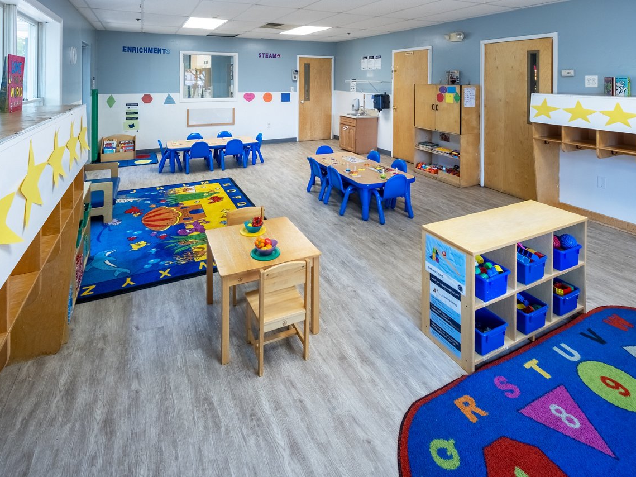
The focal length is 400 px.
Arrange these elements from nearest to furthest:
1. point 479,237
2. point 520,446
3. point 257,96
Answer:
1. point 520,446
2. point 479,237
3. point 257,96

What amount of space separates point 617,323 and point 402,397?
183 centimetres

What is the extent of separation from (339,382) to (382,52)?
8193 mm

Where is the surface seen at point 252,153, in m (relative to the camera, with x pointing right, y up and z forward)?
(-1.36, 1.76, 8.36)

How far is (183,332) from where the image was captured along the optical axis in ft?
9.49

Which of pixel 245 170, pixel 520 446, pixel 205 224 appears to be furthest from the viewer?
pixel 245 170

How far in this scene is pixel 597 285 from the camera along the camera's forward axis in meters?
3.55

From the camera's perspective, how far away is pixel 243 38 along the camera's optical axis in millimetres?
9684

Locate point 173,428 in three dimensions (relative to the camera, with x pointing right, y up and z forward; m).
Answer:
(-0.75, -0.99, 2.07)

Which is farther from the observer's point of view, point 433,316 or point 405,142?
point 405,142

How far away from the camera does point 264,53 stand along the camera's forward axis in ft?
33.0

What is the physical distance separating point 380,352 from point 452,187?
4.74 meters

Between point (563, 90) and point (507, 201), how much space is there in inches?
62.7

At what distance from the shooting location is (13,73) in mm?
2264

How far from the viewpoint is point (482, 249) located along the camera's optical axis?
2.32 m

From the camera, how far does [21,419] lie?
209 cm

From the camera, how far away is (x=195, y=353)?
2667 mm

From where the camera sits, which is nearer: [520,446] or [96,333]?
[520,446]

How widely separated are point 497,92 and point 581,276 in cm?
414

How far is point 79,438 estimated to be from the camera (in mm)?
1997

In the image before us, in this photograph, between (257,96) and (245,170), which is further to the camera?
(257,96)

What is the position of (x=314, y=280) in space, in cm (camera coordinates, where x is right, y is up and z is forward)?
(-2, -28, 276)

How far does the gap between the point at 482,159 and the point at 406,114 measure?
2.24 m
